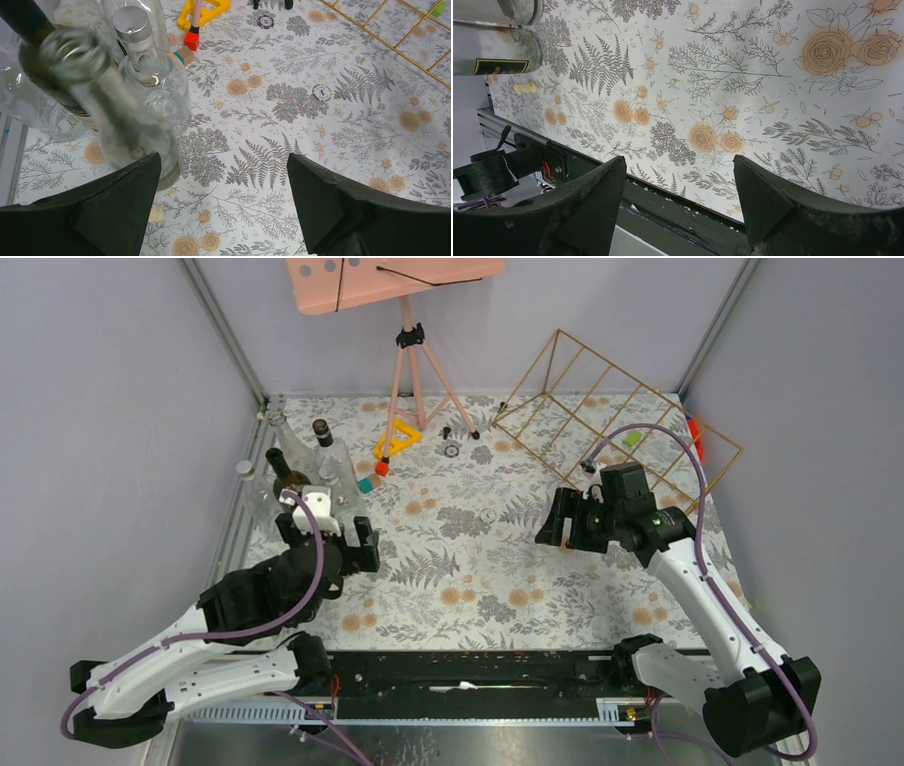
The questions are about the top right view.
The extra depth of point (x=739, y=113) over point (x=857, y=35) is 7.5 cm.
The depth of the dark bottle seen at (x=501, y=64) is 38.8 cm.
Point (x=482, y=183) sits 42.8 cm from the camera.
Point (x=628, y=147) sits 39.9 cm from the camera.
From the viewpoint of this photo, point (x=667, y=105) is 33.4 cm away.
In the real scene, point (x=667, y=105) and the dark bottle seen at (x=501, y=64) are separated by 30.2 cm, point to point.
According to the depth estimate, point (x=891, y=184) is 22.8 cm from the camera.
